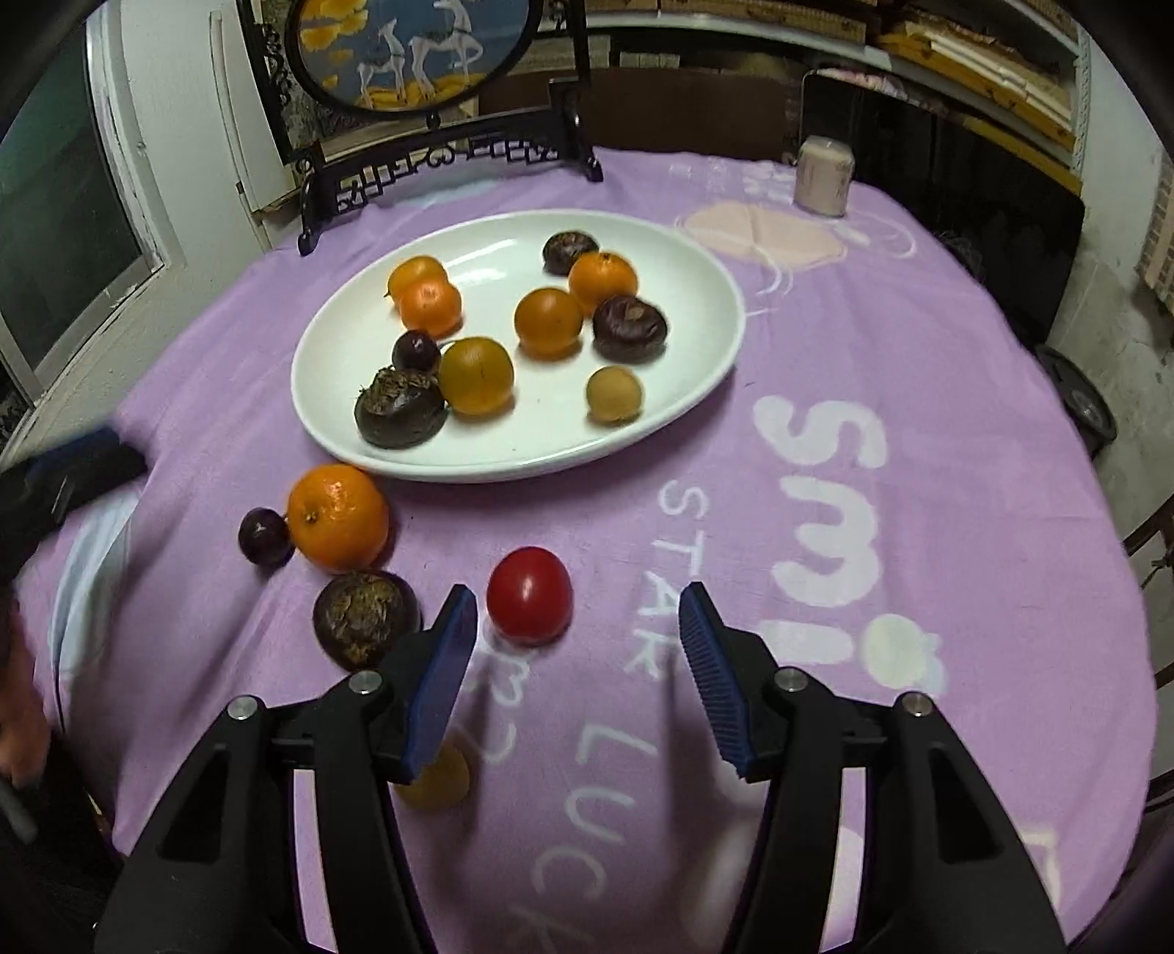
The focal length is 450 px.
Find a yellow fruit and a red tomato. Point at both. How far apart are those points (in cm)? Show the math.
Yellow fruit: pixel (439, 786), depth: about 10.8 cm
Red tomato: pixel (530, 595), depth: about 14.0 cm
Difference across the image: about 6.2 cm
Depth difference = 14.0 - 10.8 = 3.2 cm
Total distance = sqrt(difference across the image^2 + depth difference^2) = sqrt(6.2^2 + 3.2^2) = 7.0 cm
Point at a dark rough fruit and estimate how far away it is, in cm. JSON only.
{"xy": [365, 618], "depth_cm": 14.0}
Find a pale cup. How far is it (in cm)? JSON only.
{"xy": [824, 177], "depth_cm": 36.0}
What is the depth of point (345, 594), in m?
0.14
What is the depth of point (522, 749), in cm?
13.1
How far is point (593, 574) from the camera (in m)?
0.17
